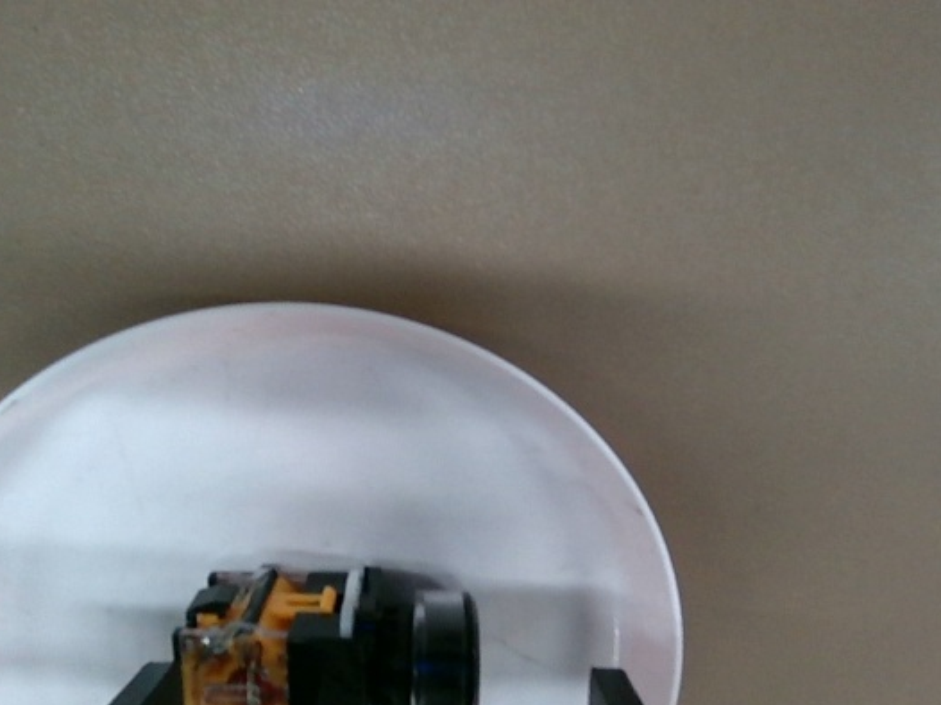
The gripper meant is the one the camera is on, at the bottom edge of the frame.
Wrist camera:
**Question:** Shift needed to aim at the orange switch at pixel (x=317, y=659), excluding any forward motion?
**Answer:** left by 0.6 inches, then up by 0.5 inches

